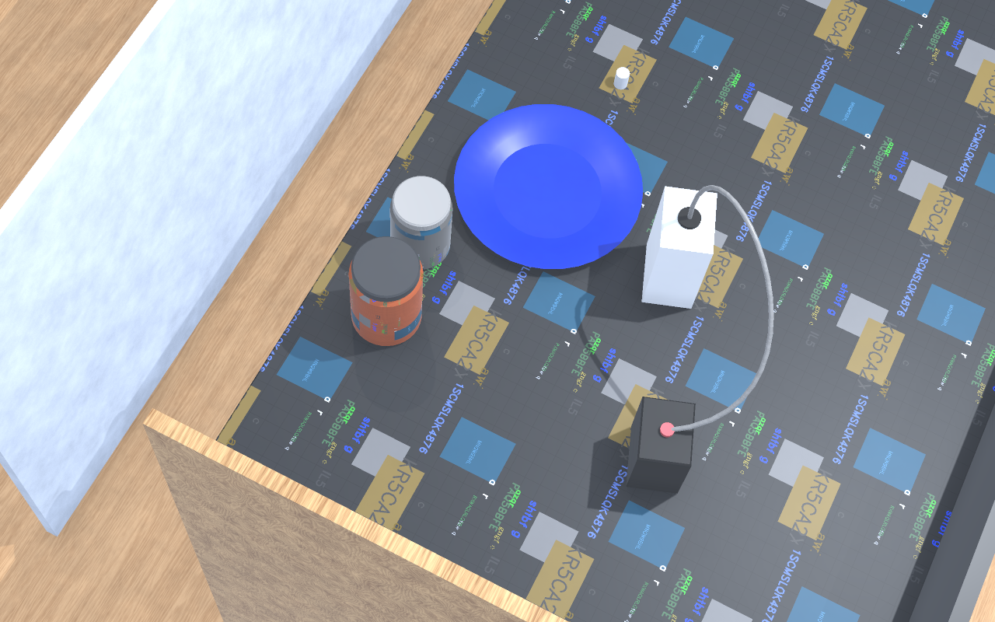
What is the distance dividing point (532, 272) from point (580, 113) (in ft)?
0.80

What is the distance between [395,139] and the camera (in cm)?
287.2

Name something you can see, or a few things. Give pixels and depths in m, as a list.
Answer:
- cylinder (621, 78): 2.136 m
- plate (548, 186): 2.084 m

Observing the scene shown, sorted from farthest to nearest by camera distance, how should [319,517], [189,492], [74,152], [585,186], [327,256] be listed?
[327,256] > [585,186] > [74,152] > [189,492] > [319,517]

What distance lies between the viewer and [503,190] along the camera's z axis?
207.7cm

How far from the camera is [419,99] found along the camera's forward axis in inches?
114.66

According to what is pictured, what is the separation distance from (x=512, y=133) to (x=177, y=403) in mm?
861

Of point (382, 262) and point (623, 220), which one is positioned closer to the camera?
point (382, 262)

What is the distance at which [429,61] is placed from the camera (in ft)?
9.68

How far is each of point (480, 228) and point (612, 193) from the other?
18.6 cm

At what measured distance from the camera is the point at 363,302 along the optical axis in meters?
1.87

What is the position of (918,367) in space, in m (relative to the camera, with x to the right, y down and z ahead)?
(0.541, 0.072, 2.007)

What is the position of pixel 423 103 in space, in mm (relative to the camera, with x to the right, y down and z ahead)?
(-138, -388, 2909)

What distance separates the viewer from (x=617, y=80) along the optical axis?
7.038ft

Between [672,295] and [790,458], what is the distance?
0.827 ft

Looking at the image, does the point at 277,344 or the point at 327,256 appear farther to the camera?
the point at 327,256

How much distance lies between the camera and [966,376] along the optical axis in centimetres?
200.6

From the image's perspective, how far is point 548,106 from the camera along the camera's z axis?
2119mm
